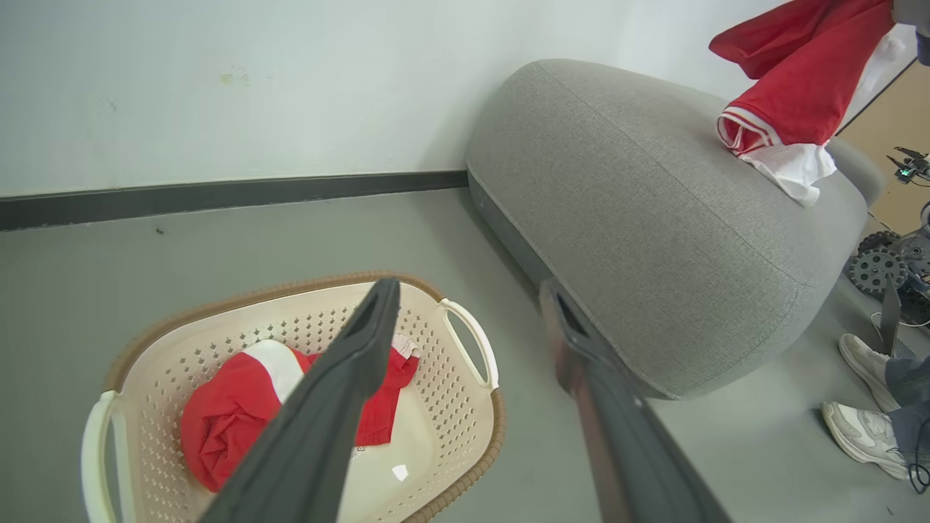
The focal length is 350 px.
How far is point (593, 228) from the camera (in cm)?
48.3
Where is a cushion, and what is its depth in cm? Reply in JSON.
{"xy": [654, 204], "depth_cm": 42.9}
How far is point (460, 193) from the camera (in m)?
0.780
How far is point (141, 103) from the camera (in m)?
0.383
